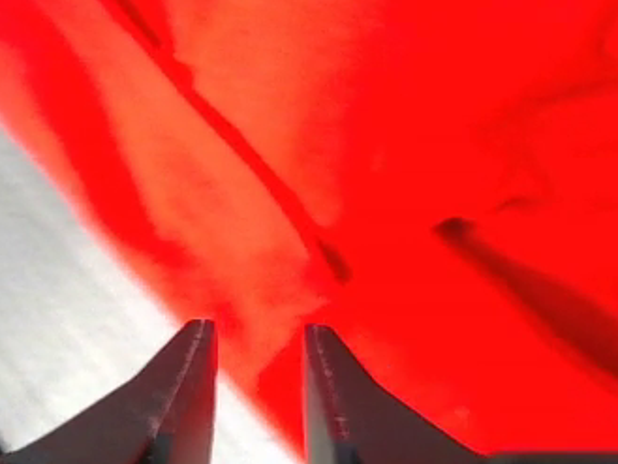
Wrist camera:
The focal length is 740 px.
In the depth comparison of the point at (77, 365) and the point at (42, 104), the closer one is the point at (42, 104).
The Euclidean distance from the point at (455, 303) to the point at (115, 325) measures 0.128 meters.
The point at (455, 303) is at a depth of 0.182 meters.
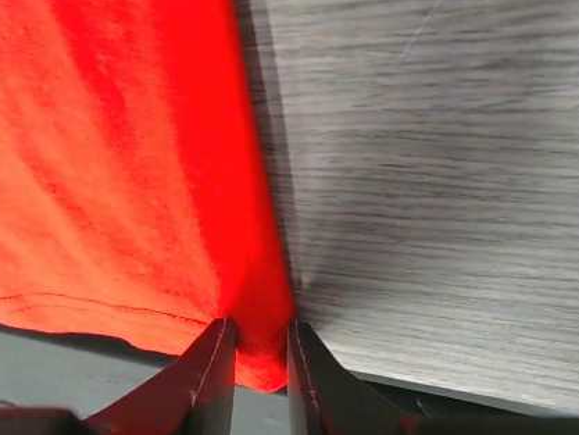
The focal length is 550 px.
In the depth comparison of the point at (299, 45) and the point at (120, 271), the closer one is the point at (299, 45).
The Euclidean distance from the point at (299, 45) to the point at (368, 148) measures 0.024 meters.
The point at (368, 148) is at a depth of 0.111 meters.
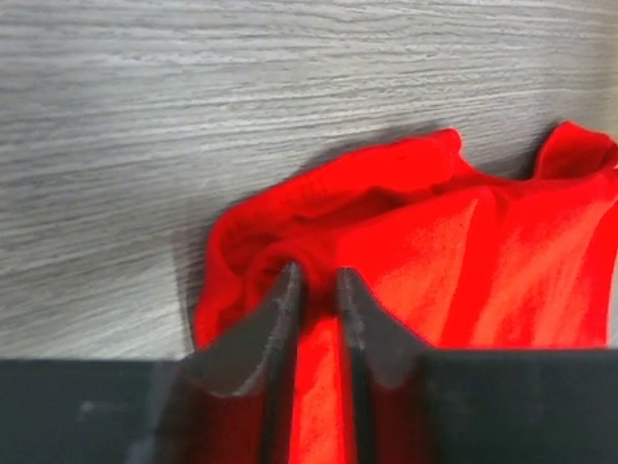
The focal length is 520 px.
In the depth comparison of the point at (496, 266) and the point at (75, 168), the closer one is the point at (75, 168).
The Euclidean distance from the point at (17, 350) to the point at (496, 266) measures 0.176 meters.
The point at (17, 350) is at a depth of 0.138 meters.
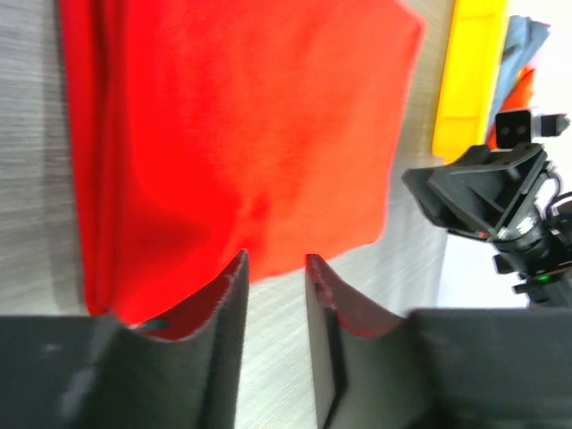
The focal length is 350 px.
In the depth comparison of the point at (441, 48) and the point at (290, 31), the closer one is the point at (290, 31).
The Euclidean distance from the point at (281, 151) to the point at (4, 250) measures 0.137 meters.
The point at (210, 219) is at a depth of 0.174 meters.
